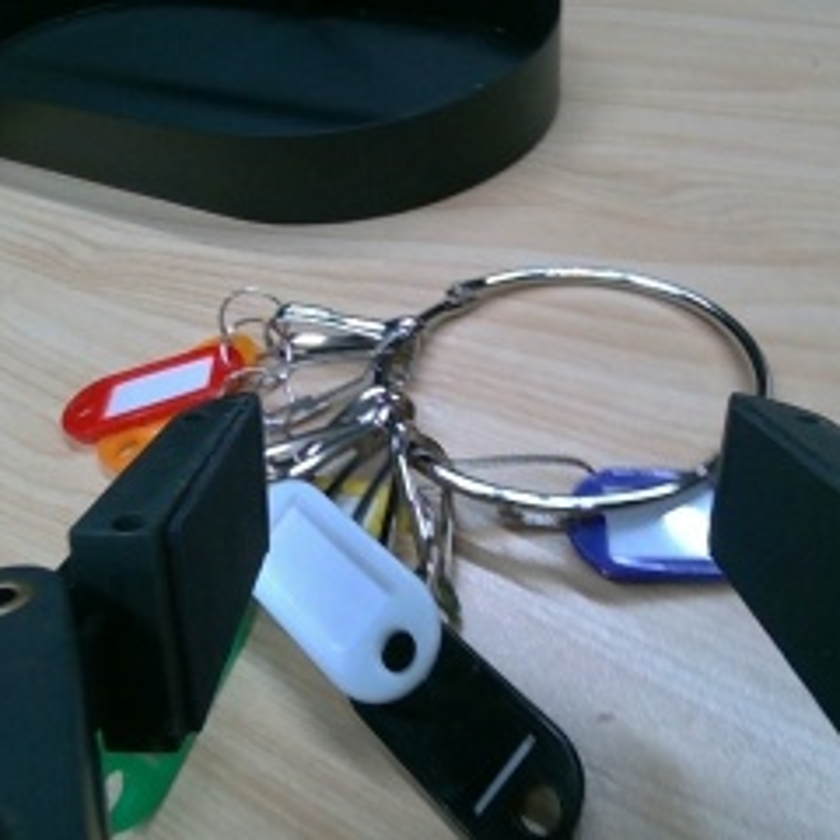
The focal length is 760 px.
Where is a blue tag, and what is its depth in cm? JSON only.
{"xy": [645, 540], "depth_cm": 14.0}
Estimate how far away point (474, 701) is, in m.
0.12
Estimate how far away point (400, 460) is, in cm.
15.0
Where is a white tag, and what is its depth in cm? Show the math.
Position in the image: (341, 593)
Edge pixels: (294, 636), (383, 547)
Size in pixels = √((383 - 294)² + (636 - 547)²) = 126 px
Actual size ≈ 2.1 cm
Depth = focal length × actual size / size in pixels = 760 × 2.1 / 126 = 12.7 cm
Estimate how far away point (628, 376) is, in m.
0.18
